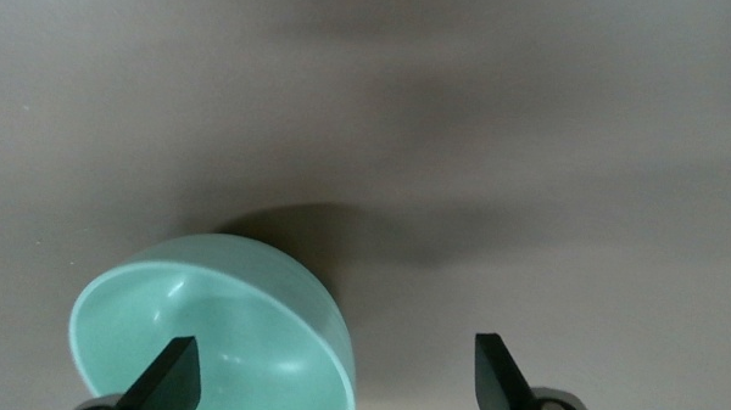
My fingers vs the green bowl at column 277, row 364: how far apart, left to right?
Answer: left by 38mm
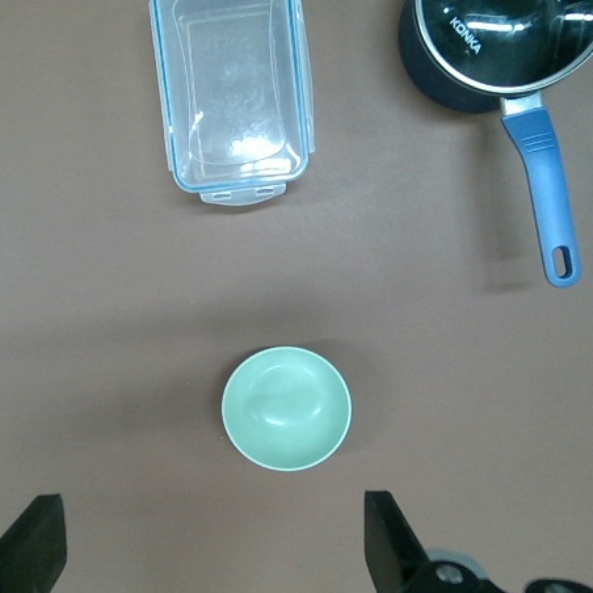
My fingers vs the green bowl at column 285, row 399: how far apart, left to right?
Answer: right by 56mm
